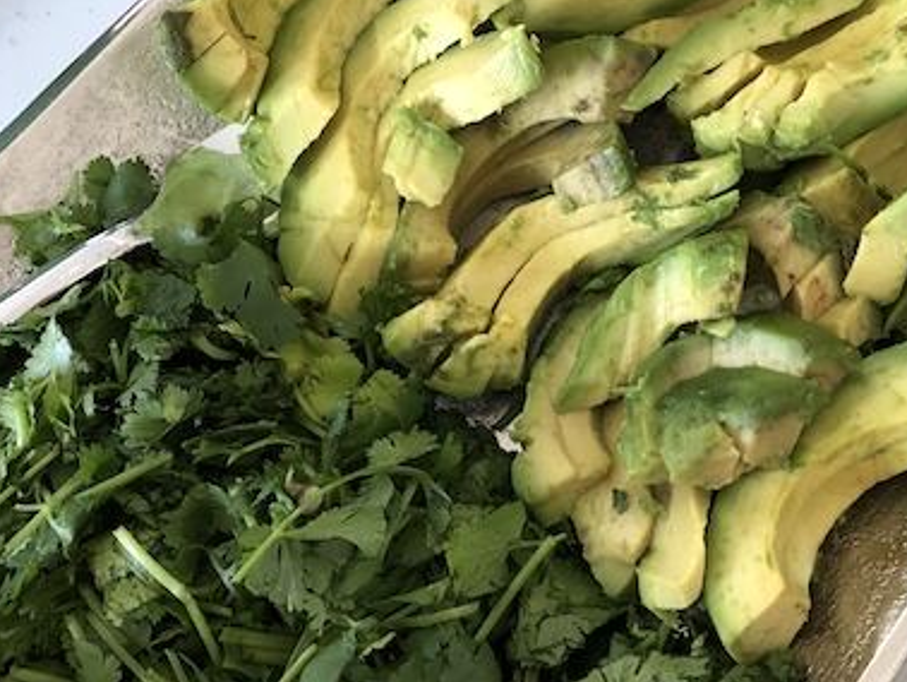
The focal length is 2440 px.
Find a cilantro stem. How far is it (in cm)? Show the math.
Pixel: (169, 587)
Edge pixels: (116, 527), (221, 663)
Size in pixels = √((221 − 116)² + (663 − 527)²) = 172 px
Actual size ≈ 3.9 cm
Depth = focal length × actual size / size in pixels = 2440 × 3.9 / 172 = 55.3 cm
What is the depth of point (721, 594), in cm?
55.9
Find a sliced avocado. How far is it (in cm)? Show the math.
Pixel: (538, 243)
Edge pixels: (382, 334), (728, 159)
Size in pixels = √((728 − 382)² + (334 − 159)²) = 388 px
Actual size ≈ 9.3 cm
Depth = focal length × actual size / size in pixels = 2440 × 9.3 / 388 = 58.5 cm
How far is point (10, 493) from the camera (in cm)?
55.9
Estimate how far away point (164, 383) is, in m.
0.570
